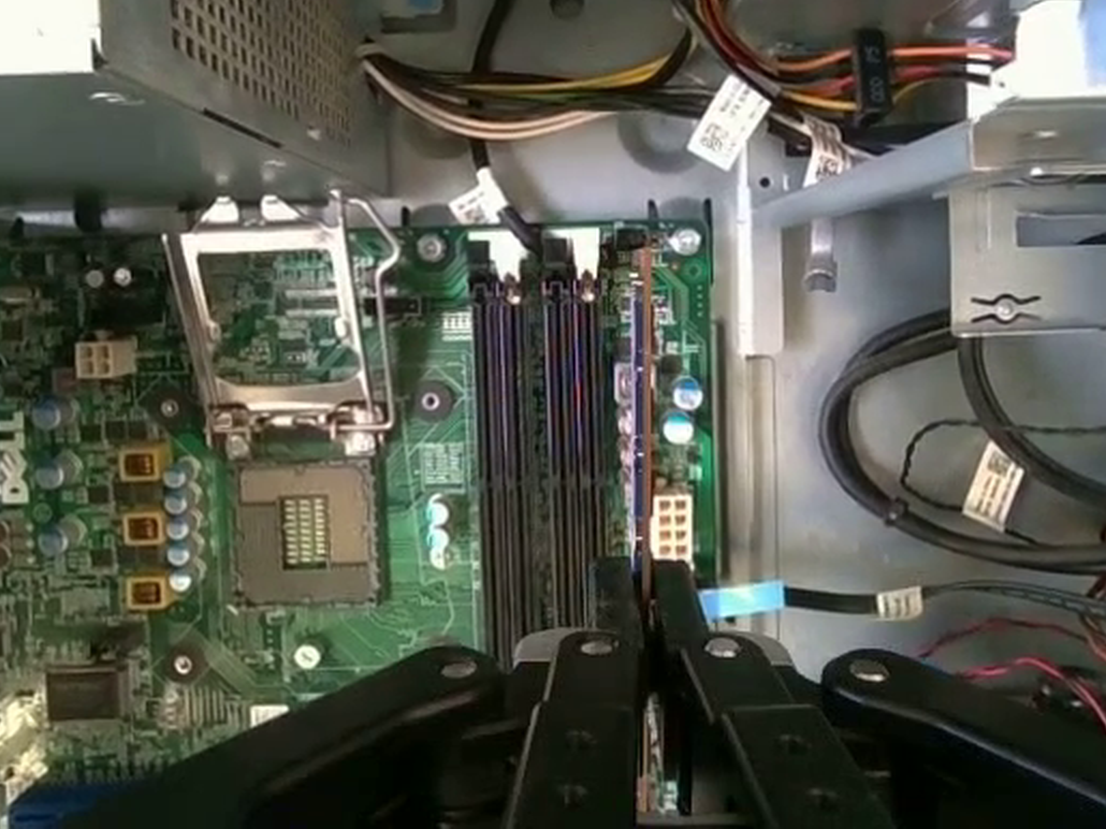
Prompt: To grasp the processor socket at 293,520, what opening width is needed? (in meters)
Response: roughly 0.040 meters

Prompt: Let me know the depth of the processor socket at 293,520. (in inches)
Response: roughly 9.6 inches

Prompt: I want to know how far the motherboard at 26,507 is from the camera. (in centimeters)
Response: roughly 24.3 centimeters

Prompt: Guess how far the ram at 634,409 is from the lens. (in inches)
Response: roughly 9.1 inches

